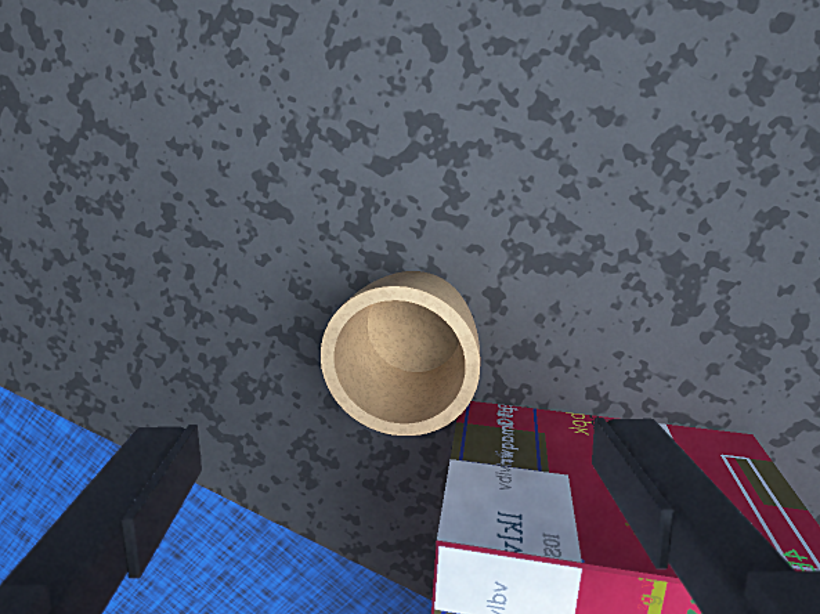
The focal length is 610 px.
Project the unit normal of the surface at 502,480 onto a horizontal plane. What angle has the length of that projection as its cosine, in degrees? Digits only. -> 0
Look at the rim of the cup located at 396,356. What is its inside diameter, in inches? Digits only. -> 1.5
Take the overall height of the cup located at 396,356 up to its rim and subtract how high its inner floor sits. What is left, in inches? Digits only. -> 1.2
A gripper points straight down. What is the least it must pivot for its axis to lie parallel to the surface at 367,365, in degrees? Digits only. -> 9
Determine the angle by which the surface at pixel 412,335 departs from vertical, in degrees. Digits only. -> 90
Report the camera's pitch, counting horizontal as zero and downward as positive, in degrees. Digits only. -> 69
